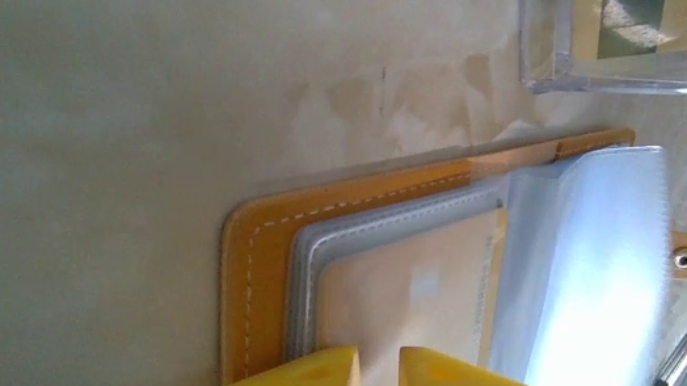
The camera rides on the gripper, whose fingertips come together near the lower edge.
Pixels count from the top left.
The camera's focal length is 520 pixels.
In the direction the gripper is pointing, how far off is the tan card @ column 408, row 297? roughly 1.2 cm
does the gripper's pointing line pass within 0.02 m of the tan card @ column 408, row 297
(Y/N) Y
